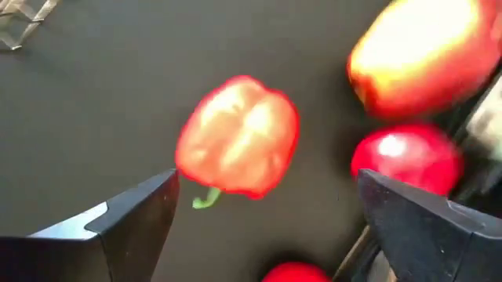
Which way along the image's horizontal axis does the yellow-red apple @ <427, 54> need to go to meet the red bell pepper @ <238, 145>? Reply with left or right.

Left

To put the dark red apple @ <404, 157> where the red bell pepper @ <238, 145> is, should it go right or left in the photo?

Left

vertically in the picture, does the red bell pepper @ <238, 145> go down or up to reach the yellow-red apple @ <427, 54>?

Up

Moving the gripper 1.9 centimetres ahead, are its fingertips carried past the red bell pepper @ <238, 145>? True or false?

False

